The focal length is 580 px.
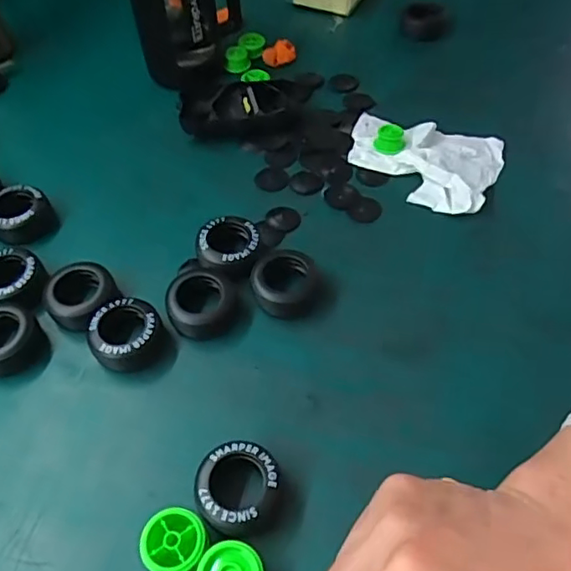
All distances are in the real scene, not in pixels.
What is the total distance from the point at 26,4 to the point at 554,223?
68.6cm

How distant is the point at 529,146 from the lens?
19.99 inches

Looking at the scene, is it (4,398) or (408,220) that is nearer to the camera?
(4,398)

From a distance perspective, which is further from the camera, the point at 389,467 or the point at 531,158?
the point at 531,158

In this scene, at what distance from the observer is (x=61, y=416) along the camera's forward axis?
36.9 centimetres

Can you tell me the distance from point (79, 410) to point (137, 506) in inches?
2.94

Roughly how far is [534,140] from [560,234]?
4.24 inches

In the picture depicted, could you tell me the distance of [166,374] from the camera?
391 millimetres

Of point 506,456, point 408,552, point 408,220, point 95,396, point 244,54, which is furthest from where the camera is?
point 244,54

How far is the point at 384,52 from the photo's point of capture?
59.0cm

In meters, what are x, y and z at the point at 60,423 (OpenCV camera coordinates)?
(-0.141, 0.087, 0.366)

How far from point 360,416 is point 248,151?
266 mm

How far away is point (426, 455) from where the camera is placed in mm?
351

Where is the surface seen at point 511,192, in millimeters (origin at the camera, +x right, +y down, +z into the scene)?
(186, -77, 480)

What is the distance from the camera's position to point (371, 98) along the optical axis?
1.793 feet

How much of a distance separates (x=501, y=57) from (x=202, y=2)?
295mm

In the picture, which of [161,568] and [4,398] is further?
[4,398]

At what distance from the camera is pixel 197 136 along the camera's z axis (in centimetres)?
51.2

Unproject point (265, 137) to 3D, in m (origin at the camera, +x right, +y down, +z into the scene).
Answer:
(-0.017, -0.130, 0.513)

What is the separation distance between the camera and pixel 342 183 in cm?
48.7

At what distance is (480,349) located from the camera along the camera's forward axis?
395mm

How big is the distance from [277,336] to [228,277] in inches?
2.20

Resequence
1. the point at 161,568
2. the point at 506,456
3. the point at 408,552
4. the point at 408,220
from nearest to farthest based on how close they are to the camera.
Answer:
the point at 408,552, the point at 161,568, the point at 506,456, the point at 408,220
